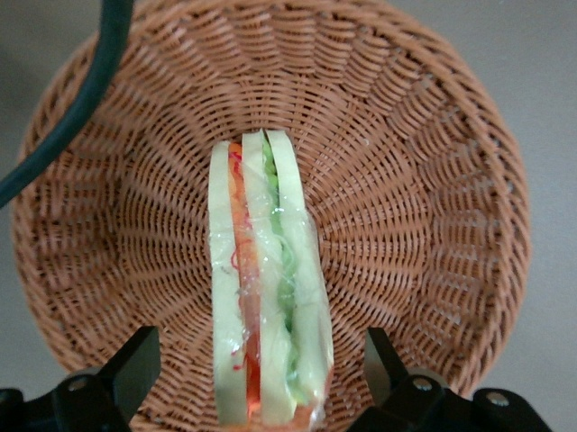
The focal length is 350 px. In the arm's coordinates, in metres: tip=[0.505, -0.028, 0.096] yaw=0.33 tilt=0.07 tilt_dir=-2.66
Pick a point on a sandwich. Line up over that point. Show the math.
Sandwich: pixel (262, 288)
Going straight down, the gripper lands at: (265, 332)
Error right in the picture ≈ 0.000 m
Error up in the picture ≈ 0.023 m
Picture right, in the arm's axes = (cos(yaw), sin(yaw)) = (cos(0.33), sin(0.33)) = (0.946, 0.324)
Picture up, in the arm's axes = (-sin(yaw), cos(yaw)) = (-0.324, 0.946)
Move = error right · picture right + error up · picture up = 0.000 · (0.946, 0.324) + 0.023 · (-0.324, 0.946) = (-0.007, 0.022) m
Target = tip + move = (0.505, -0.028) + (-0.007, 0.022) = (0.498, -0.006) m
Distance to move = √((-0.007)² + 0.022²) = 0.023 m
Lined up before moving (within 0.02 m)? 0.023 ≥ 0.02, so no
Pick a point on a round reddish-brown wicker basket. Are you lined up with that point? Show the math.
Round reddish-brown wicker basket: pixel (433, 179)
Going straight down, the gripper lands at: (265, 332)
Error right in the picture ≈ 0.095 m
Error up in the picture ≈ 0.067 m
Picture right, in the arm's axes = (cos(yaw), sin(yaw)) = (cos(0.33), sin(0.33)) = (0.946, 0.324)
Picture up, in the arm's axes = (-sin(yaw), cos(yaw)) = (-0.324, 0.946)
Move = error right · picture right + error up · picture up = 0.095 · (0.946, 0.324) + 0.067 · (-0.324, 0.946) = (0.068, 0.094) m
Target = tip + move = (0.505, -0.028) + (0.068, 0.094) = (0.573, 0.066) m
Distance to move = √(0.068² + 0.094²) = 0.116 m
Lined up (within 0.02 m)? 0.116 ≥ 0.02, so no
